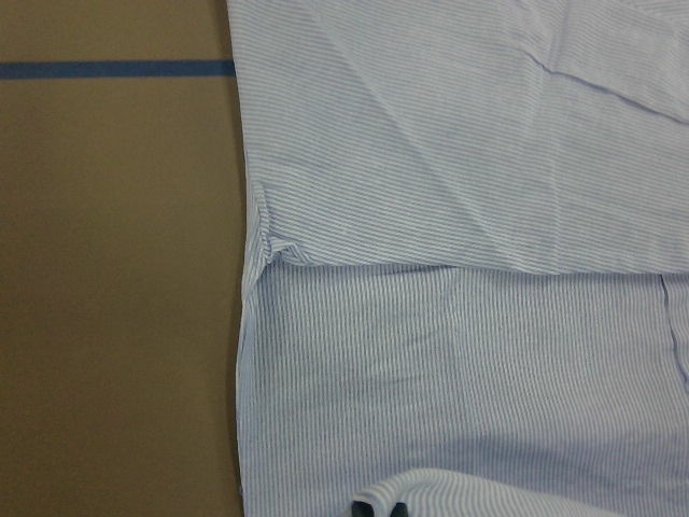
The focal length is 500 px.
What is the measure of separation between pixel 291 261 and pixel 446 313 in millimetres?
95

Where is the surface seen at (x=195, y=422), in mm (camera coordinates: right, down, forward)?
(-83, 89, 277)

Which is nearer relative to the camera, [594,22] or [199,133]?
[199,133]

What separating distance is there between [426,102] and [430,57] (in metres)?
0.03

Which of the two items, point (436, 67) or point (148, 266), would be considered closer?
point (148, 266)

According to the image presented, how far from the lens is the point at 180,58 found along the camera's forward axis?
0.29m

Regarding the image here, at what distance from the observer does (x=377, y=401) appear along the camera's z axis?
0.932 feet

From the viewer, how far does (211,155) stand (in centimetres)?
29.1

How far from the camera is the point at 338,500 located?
278mm

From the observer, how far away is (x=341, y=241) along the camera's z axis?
0.946 feet

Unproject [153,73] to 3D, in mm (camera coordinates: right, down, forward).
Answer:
(-112, -110, 293)

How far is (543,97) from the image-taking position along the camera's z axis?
30.8 centimetres

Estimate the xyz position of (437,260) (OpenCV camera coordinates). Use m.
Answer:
(0.054, -0.001, 0.291)

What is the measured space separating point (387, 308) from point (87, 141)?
0.644 feet

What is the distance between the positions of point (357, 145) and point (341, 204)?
3.6cm

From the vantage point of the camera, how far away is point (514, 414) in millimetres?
288

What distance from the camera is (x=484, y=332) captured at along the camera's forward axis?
0.29 m

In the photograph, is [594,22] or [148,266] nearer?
[148,266]

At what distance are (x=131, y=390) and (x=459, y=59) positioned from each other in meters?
0.27

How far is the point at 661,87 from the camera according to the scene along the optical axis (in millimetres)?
313

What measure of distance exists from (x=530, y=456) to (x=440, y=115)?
8.06 inches
